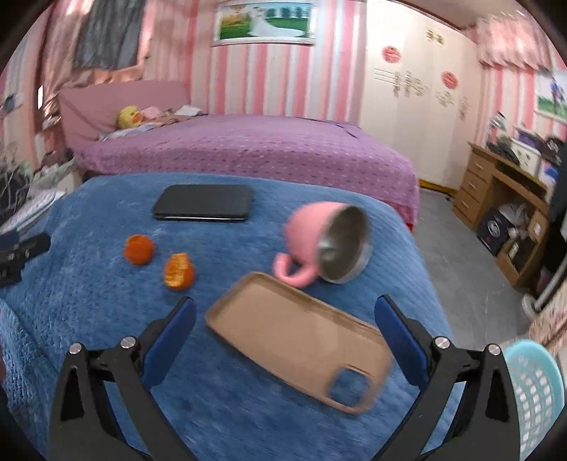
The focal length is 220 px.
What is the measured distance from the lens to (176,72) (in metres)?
2.085

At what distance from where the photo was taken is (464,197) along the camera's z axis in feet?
4.970

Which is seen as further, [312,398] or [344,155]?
[344,155]

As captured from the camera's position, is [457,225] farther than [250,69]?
No

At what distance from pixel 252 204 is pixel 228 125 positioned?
4.002 ft

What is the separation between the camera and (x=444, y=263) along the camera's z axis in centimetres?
103.2

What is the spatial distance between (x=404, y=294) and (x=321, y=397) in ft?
0.439

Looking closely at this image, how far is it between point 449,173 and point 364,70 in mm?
1519

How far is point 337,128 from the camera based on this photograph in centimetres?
146.8

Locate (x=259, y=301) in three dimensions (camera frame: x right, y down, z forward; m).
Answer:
(-0.021, 0.061, 0.186)

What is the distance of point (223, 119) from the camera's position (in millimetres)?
1730

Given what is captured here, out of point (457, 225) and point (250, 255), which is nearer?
point (250, 255)

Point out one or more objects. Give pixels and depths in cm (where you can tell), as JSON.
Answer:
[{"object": "pink mug", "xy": [326, 245]}, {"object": "black phone", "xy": [204, 202], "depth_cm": 30.2}, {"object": "purple bed", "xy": [248, 149], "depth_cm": 85.8}, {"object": "wooden desk", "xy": [503, 199]}, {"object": "light blue mesh basket", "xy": [535, 394]}, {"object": "tan phone case", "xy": [301, 340], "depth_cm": 15.7}]

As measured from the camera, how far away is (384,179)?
2.773 ft

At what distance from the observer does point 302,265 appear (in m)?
0.211

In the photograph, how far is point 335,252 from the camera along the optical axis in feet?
0.794

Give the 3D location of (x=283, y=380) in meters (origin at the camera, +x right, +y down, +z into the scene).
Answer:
(0.000, 0.104, 0.128)

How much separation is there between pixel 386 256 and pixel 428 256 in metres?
1.120
